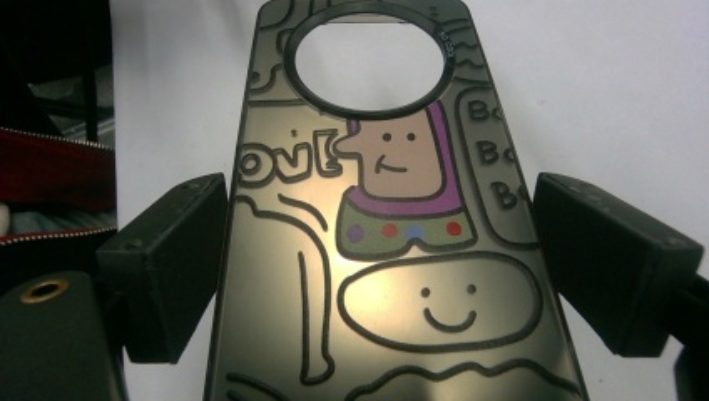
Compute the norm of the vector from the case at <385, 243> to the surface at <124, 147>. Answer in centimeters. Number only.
22.7
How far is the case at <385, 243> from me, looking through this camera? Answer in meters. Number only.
0.078
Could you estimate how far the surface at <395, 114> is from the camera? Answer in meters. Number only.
0.095
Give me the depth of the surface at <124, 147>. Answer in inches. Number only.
9.3
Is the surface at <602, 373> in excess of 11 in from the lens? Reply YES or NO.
NO
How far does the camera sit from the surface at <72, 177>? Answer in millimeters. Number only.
268
